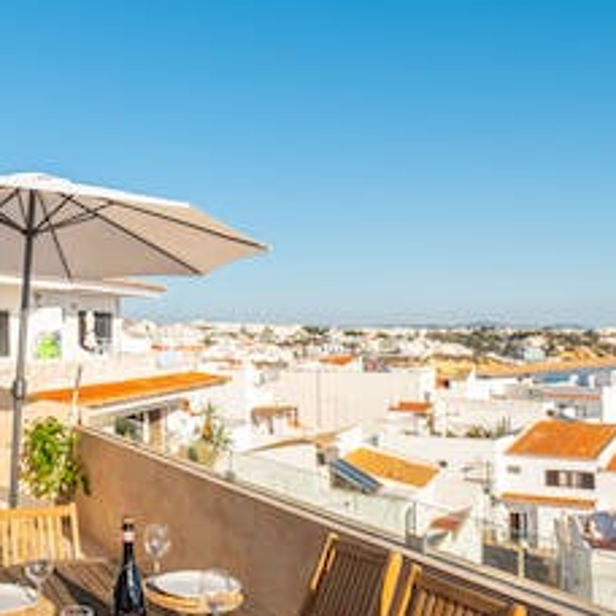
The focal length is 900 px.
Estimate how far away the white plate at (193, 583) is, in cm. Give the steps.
Edge pixels: (146, 585), (240, 585)
Physical span ≈ 36.4 cm
Apparent span = 240 - 146 = 94 px
Distance = focal length × physical span / apparent span = 900 × 36.4 / 94 = 348.5 cm
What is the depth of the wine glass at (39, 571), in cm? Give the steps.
Edge pixels: (49, 556), (35, 594)
Physical span ≈ 15.4 cm
Apparent span = √((49 - 35)² + (594 - 556)²) = 40 px
Distance = focal length × physical span / apparent span = 900 × 15.4 / 40 = 346.5 cm
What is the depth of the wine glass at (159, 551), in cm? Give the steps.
Edge pixels: (158, 523), (158, 574)
Physical span ≈ 19.3 cm
Apparent span = 574 - 523 = 51 px
Distance = focal length × physical span / apparent span = 900 × 19.3 / 51 = 340.6 cm
